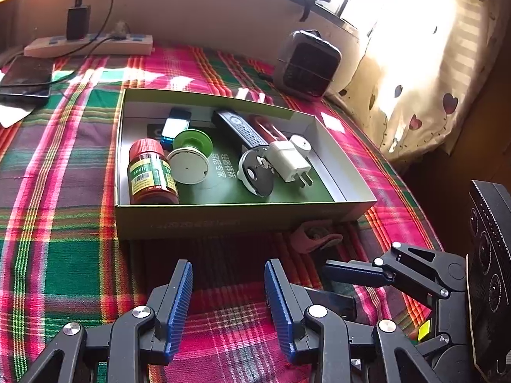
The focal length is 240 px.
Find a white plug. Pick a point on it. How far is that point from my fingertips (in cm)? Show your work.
Where the fingertips would meet: at (226, 266), depth ≈ 13.1 cm
White plug: at (288, 160), depth ≈ 22.5 cm
Forward = object depth - fingertip depth = 22.5 - 13.1 = 9.4 cm
Right of the fingertips ≈ 6.1 cm
Down from the fingertips ≈ -7.8 cm
Total distance = √(forward² + right² + down²) = √(9.4² + 6.1² + (-7.8)²) = 13.7 cm
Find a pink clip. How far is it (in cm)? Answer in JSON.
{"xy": [316, 238], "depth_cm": 18.1}
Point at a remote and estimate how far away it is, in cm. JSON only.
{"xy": [238, 127], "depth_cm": 22.8}
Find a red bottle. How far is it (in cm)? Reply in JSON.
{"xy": [150, 174], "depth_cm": 14.2}
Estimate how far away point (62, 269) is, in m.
0.118
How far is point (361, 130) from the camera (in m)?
0.466
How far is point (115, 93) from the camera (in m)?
0.245
